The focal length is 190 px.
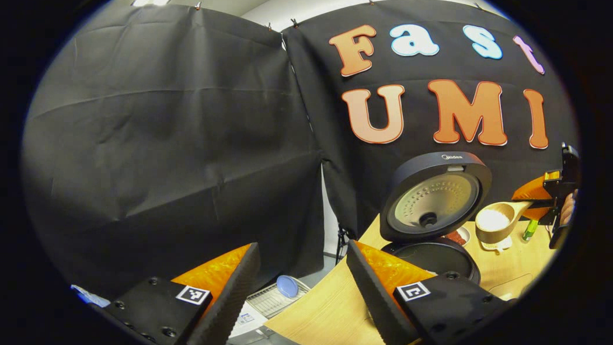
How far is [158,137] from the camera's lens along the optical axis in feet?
1.317

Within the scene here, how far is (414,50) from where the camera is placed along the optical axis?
0.562 meters

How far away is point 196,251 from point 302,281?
92.9 cm

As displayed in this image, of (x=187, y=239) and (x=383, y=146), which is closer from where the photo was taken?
(x=187, y=239)

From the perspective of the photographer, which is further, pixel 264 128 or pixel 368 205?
pixel 368 205

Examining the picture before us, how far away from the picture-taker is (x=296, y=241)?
105.9cm

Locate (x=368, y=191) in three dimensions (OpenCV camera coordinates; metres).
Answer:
(0.352, 0.121, 1.009)

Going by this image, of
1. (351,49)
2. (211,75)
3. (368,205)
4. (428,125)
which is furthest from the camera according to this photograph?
(368,205)

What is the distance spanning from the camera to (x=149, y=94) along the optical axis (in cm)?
35.9

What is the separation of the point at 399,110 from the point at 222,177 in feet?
2.621

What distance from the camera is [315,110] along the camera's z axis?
3.380 feet

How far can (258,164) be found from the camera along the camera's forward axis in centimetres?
72.6

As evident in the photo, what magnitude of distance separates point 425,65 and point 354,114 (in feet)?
1.567

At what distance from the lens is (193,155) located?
0.498 meters

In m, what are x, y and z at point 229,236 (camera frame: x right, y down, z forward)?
(-0.281, 0.269, 0.608)

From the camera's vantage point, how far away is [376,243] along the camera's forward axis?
0.644 meters

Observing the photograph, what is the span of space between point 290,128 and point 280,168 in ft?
0.852

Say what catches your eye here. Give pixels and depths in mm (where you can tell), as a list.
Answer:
- spoon (498, 219)
- open cooker (432, 229): 348 mm
- lid (435, 195): 295 mm
- table (331, 316)
